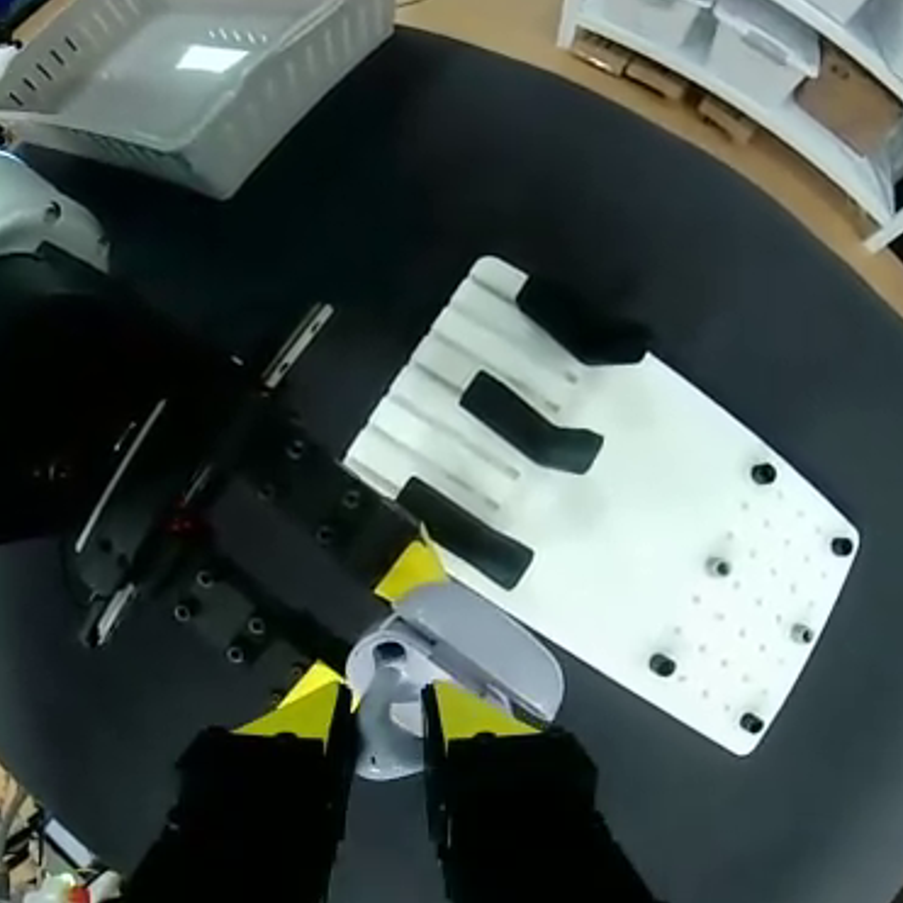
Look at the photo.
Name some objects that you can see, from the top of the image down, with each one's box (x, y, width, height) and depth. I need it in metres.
- cardboard box: [696, 92, 61, 54], 0.969 m
- white perforated board: [346, 258, 513, 497], 0.243 m
- black plastic part: [516, 275, 134, 90], 0.228 m
- black plastic part: [460, 370, 144, 105], 0.222 m
- black plastic part: [397, 477, 136, 112], 0.221 m

